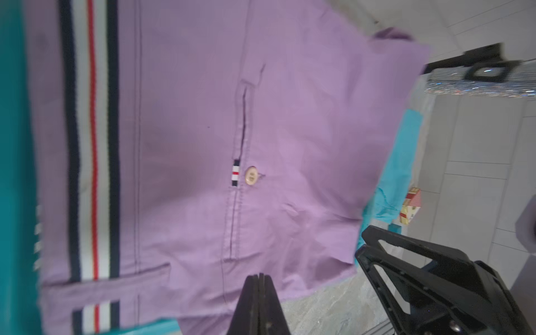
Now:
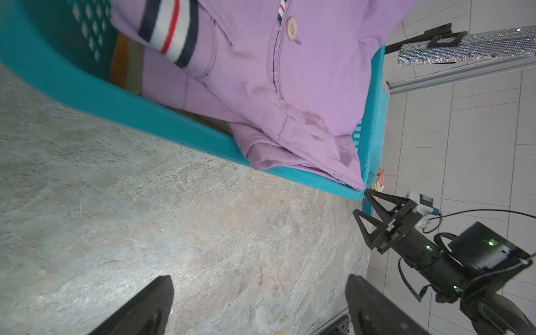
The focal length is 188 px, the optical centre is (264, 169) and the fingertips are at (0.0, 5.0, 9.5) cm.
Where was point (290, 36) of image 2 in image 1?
[250, 183]
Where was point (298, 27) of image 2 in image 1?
[260, 165]
